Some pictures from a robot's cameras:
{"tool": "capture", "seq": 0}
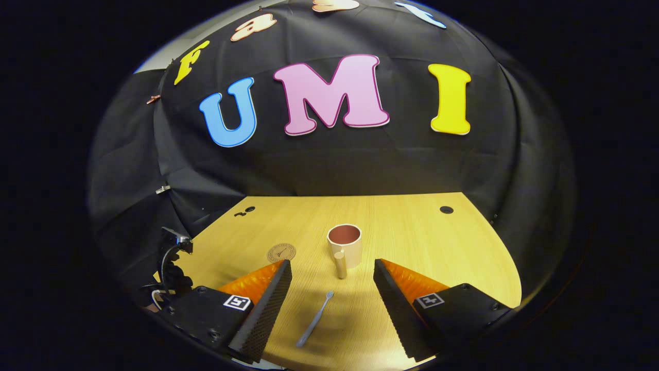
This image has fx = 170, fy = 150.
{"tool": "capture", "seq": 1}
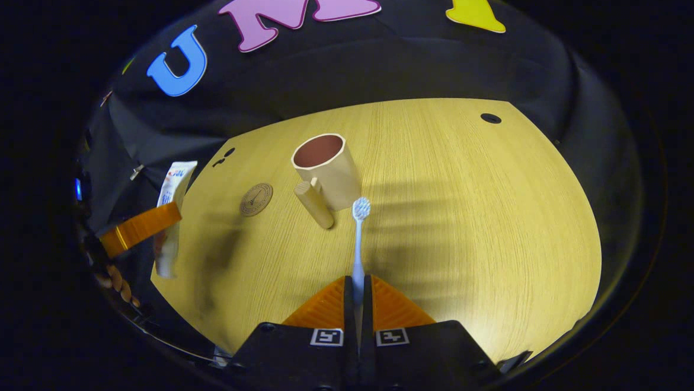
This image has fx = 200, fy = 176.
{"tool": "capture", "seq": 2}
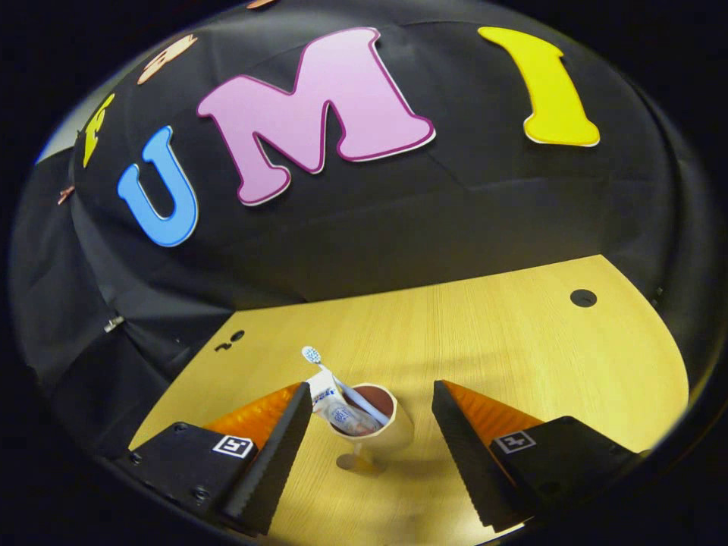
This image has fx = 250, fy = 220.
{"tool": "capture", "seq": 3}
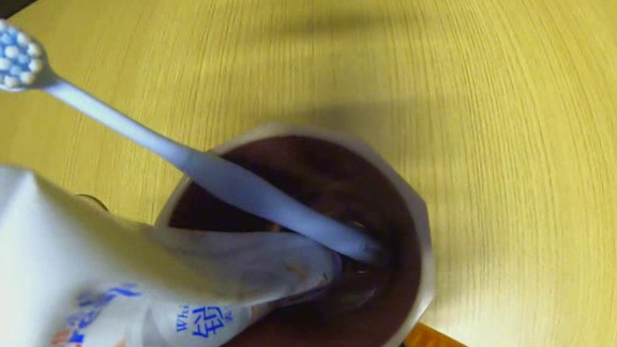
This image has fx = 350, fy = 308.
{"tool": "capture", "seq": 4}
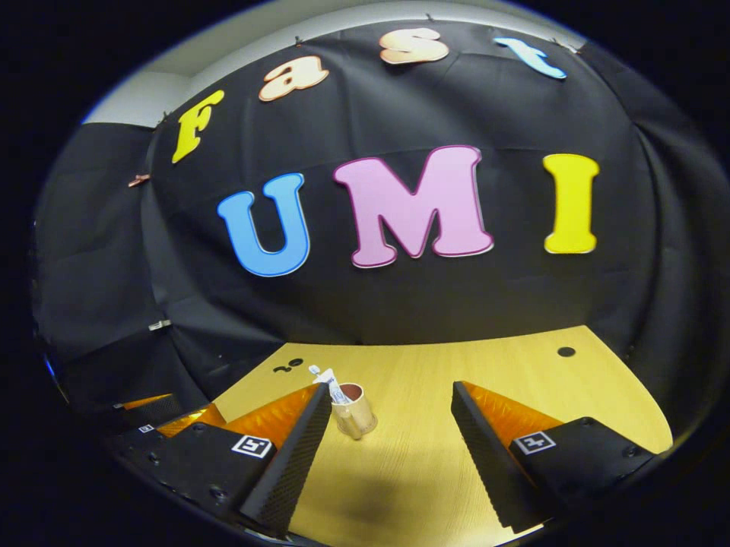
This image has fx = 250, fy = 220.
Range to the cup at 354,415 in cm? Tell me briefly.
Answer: 38.5 centimeters, roughly.
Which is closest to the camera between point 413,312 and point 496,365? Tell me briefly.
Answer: Should be point 496,365.
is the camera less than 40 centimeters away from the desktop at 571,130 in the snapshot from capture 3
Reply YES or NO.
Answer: YES
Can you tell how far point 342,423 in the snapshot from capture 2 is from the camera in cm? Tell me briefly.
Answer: That's 18.0 centimeters.
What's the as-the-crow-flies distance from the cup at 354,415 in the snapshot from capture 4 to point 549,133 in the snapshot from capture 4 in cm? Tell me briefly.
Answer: Around 84.6 centimeters, point to point.
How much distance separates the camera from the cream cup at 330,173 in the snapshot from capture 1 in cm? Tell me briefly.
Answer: 23.6 centimeters or so.
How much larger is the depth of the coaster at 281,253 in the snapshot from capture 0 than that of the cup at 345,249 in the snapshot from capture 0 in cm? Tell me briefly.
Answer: Around 11.6 centimeters, I think.
